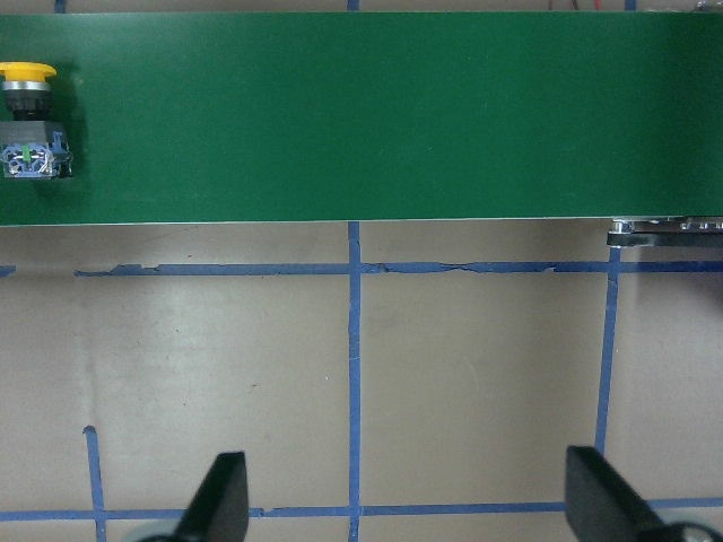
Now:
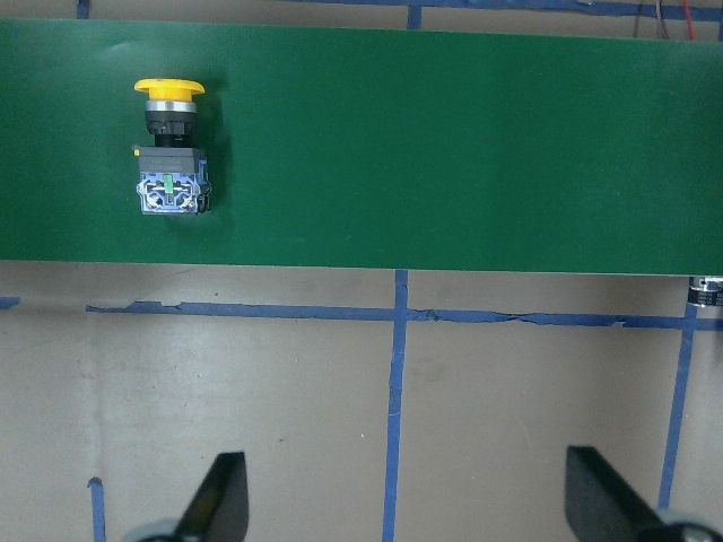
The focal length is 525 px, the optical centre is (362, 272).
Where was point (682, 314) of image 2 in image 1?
[607, 258]
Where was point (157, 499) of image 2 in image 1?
[146, 444]
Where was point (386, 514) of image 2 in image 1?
[352, 450]
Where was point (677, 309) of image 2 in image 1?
[601, 254]
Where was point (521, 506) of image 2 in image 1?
[472, 438]
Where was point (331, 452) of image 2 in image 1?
[299, 395]
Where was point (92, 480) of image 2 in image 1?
[86, 428]
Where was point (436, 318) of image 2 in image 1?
[387, 271]
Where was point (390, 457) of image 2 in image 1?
[352, 398]
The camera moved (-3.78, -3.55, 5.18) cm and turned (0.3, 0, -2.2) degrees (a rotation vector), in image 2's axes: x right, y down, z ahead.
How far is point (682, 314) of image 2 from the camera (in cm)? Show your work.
Match in image 1: (607, 258)
Lens distortion: small
Without the rotation = (607, 258) rotated by (-0.3, 0, 2.2) degrees = (607, 270)
Parallax in x = 607 − 682 = -75 px
Pixels from centre = 607 − 362 = 245 px
Depth = (focal length × move right − pixels from centre × move ahead) ÷ parallax = (525 × (-3.78) − 245 × 5.18) ÷ (-75) = (-1984.5 − 1269.1) ÷ (-75) = -3253.6 ÷ (-75) = 43.4 cm
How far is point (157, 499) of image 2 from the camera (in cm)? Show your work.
Match in image 1: (146, 444)
Lens distortion: small
Without the rotation = (146, 444) rotated by (-0.3, 0, 2.2) degrees = (139, 439)
Parallax in y = 439 − 499 = -60 px
Pixels from centre = 439 − 272 = 167 px
Depth = (focal length × move down − pixels from centre × move ahead) ÷ parallax = (525 × (-3.55) − 167 × 5.18) ÷ (-60) = (-1863.75 − 865.06) ÷ (-60) = -2728.81 ÷ (-60) = 45.5 cm
